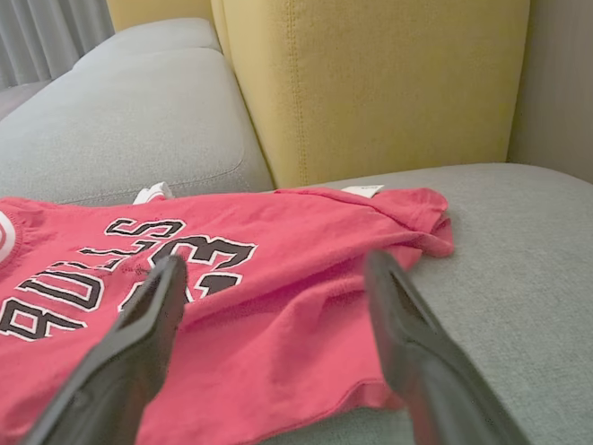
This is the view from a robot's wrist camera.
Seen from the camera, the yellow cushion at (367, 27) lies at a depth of 19 inches.
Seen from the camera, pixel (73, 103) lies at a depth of 35 inches.
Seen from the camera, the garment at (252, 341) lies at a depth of 10 inches.
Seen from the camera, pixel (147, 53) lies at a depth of 55 inches.
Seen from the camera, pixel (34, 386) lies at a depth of 8 inches.
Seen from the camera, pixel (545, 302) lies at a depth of 11 inches.
